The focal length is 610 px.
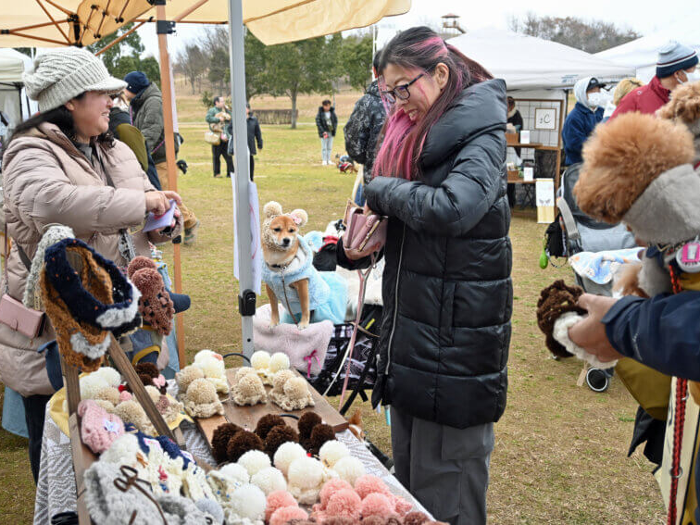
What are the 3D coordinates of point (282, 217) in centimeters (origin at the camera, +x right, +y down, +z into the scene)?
(-38, -26, 347)

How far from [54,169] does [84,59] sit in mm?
431

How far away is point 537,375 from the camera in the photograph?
14.1 ft

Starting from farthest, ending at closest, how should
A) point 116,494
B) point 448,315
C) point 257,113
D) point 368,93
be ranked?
point 257,113, point 368,93, point 448,315, point 116,494

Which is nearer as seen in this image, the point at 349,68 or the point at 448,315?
the point at 448,315

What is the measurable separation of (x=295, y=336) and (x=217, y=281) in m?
3.55

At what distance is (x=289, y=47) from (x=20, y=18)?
36.6 metres

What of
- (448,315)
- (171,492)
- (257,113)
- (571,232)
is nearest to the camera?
(171,492)

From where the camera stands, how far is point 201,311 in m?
5.66

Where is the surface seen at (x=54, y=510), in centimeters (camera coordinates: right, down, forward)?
(-72, 60, 148)

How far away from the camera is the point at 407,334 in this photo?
74.6 inches

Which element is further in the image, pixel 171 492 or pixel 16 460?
pixel 16 460

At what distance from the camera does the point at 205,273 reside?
7.01 metres

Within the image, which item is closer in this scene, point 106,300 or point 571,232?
point 106,300

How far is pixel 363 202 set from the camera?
3.41 m

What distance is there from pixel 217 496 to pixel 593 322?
0.89 meters

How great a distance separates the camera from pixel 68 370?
1.24m

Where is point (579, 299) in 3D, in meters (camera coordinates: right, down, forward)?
(0.44, 0.07, 1.18)

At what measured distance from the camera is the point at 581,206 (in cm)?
106

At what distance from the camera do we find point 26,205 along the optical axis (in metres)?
2.05

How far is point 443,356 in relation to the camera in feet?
6.10

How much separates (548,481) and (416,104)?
2072mm

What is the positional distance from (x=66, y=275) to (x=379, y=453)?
4.30ft
